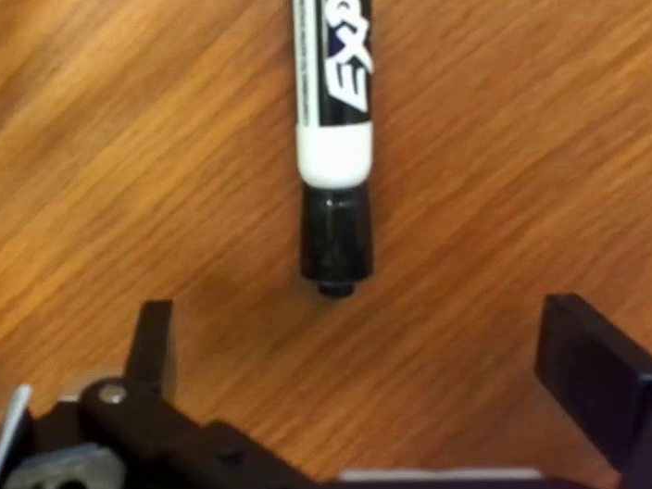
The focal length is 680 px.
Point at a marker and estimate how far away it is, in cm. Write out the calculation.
Location: (335, 175)
Endpoints: (297, 104), (369, 102)
Size in pixels = sqrt((369 - 297)^2 + (104 - 102)^2) = 72 px
True size ≈ 1.7 cm
Depth = focal length * true size / size in pixels = 680 * 1.7 / 72 = 16.1 cm
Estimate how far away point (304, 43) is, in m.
0.16
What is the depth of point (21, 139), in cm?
17.7
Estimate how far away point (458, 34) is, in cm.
16.5
